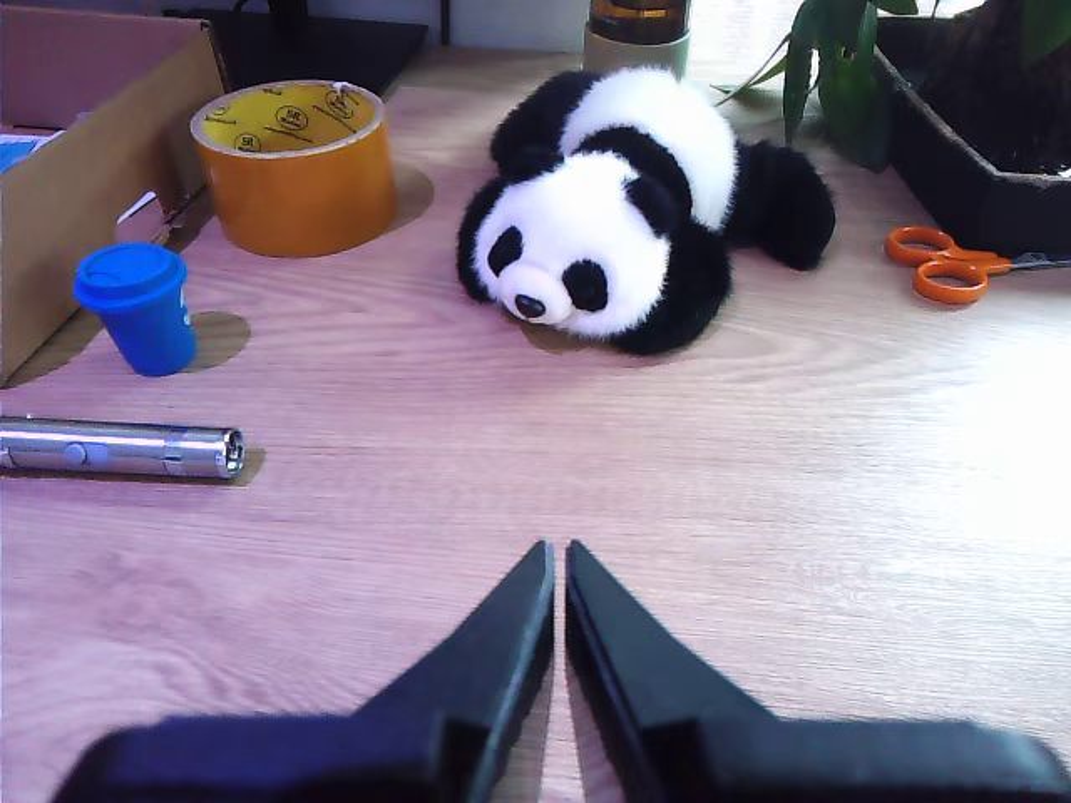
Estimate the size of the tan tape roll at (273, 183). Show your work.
Physical size ≈ 8.1 cm
Edge pixels: (210, 184), (388, 154)
Size in the image = √((388 − 210)² + (184 − 154)²) = 181 px
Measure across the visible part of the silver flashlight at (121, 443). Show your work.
Physical size ≈ 1.6 cm
Edge pixels: (120, 472), (122, 423)
Size in the image = √((122 − 120)² + (472 − 423)²) = 49 px
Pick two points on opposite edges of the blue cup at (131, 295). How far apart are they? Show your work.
Physical size ≈ 4.8 cm
Edge pixels: (126, 245), (141, 373)
Size in the image = √((141 − 126)² + (373 − 245)²) = 129 px
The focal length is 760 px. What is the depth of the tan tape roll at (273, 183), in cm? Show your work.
Depth = focal length × physical size ÷ size in the image = 760 × 8.1 ÷ 181 = 34.0 cm
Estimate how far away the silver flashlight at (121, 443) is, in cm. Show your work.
Depth = focal length × physical size ÷ size in the image = 760 × 1.6 ÷ 49 = 24.8 cm
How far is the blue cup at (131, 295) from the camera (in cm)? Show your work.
Depth = focal length × physical size ÷ size in the image = 760 × 4.8 ÷ 129 = 28.3 cm
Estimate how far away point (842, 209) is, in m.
0.40
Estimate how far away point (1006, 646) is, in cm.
22.4
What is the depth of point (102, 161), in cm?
33.3
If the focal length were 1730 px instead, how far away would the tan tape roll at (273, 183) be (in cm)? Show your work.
Depth = focal length × physical size ÷ size in the image = 1730 × 8.1 ÷ 181 = 77.4 cm
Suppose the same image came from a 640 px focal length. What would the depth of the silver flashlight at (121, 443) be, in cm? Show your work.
Depth = focal length × physical size ÷ size in the image = 640 × 1.6 ÷ 49 = 20.9 cm
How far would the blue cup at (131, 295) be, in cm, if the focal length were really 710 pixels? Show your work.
Depth = focal length × physical size ÷ size in the image = 710 × 4.8 ÷ 129 = 26.4 cm
